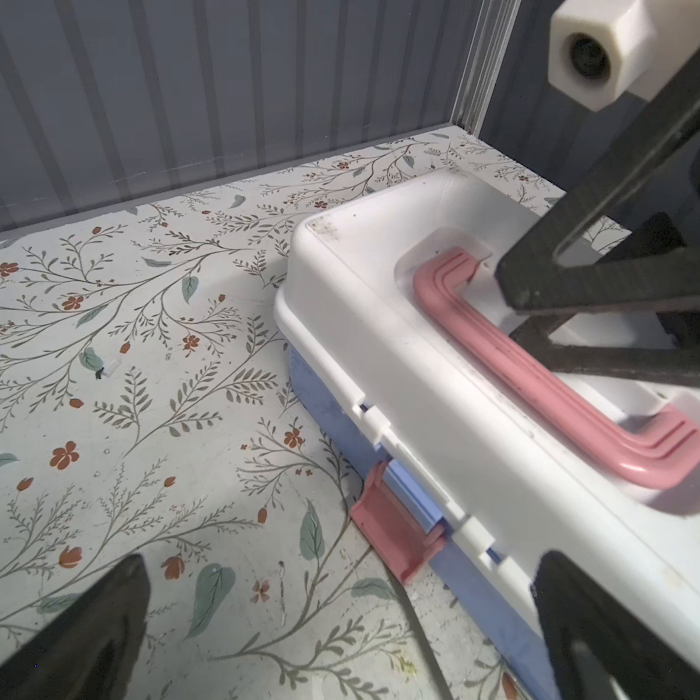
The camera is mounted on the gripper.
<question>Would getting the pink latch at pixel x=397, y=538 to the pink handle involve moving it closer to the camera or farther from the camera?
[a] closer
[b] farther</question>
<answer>[a] closer</answer>
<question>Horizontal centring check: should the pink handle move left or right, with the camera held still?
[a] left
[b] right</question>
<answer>[a] left</answer>
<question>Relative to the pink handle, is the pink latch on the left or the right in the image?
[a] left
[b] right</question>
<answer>[a] left</answer>
